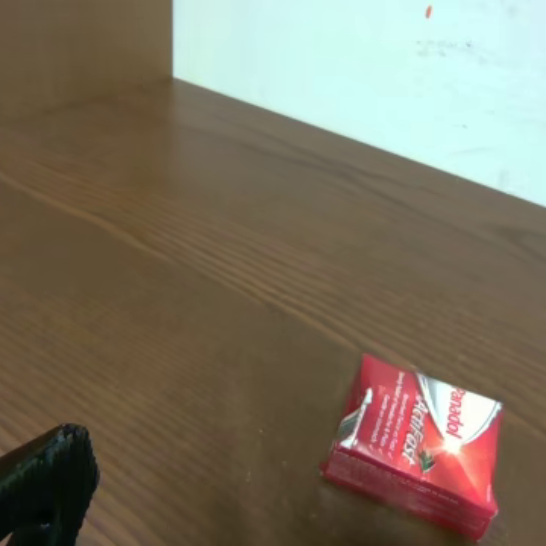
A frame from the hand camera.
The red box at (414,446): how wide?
Close to 79 millimetres.

